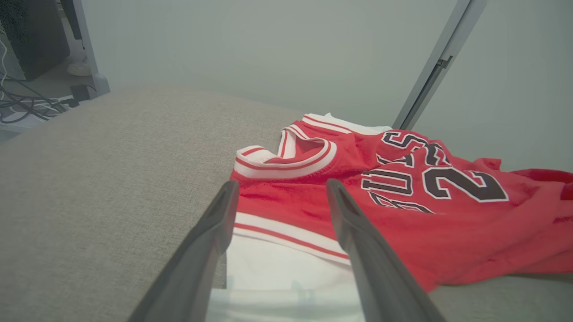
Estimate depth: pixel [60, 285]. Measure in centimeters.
13.0 centimeters
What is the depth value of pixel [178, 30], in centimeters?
55.7 centimeters
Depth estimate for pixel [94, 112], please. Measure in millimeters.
289 millimeters
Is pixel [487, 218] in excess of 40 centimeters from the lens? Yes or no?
no
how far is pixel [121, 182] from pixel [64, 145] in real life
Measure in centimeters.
10.1 centimeters
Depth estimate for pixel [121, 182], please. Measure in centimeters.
19.6 centimeters
